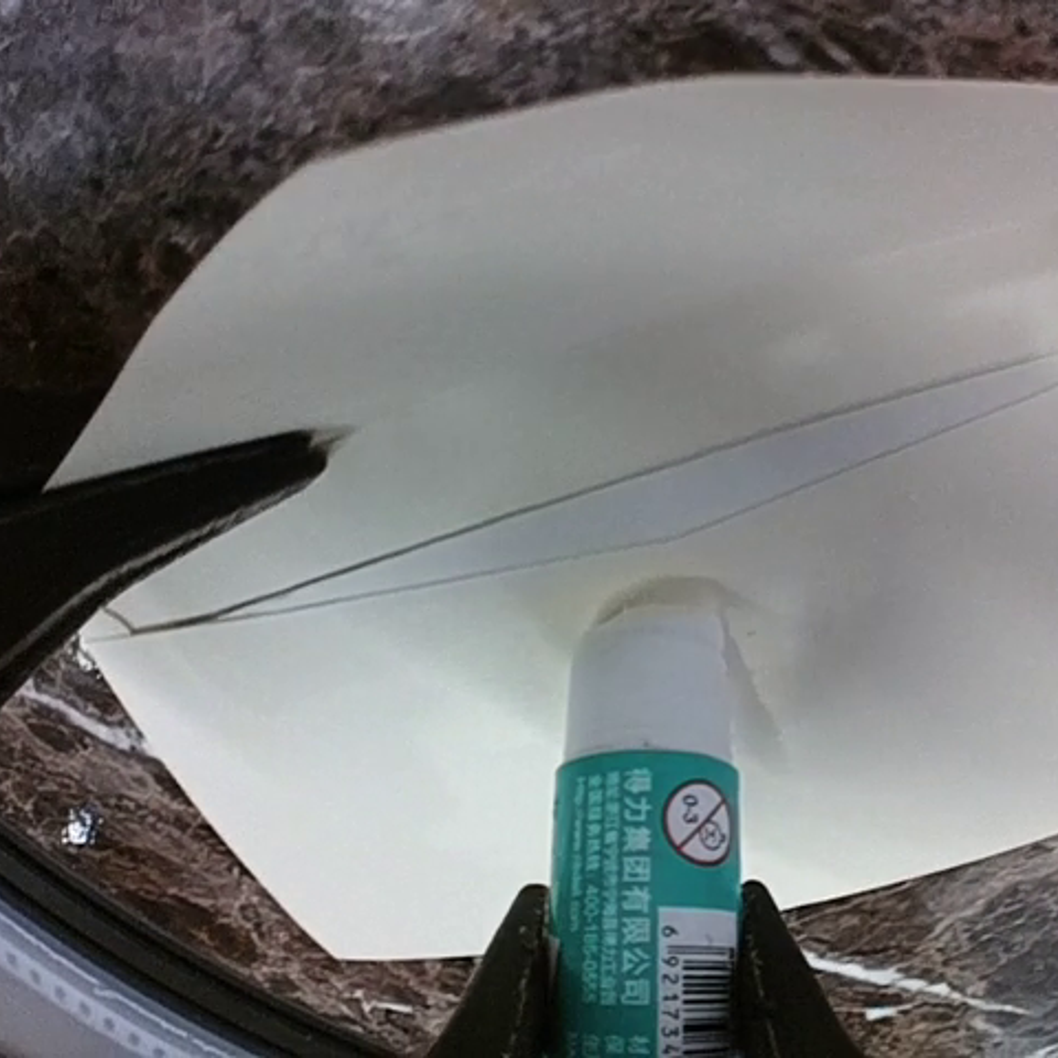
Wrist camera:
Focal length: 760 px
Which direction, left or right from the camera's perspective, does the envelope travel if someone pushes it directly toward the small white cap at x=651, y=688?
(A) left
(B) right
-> A
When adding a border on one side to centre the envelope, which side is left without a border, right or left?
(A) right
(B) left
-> B
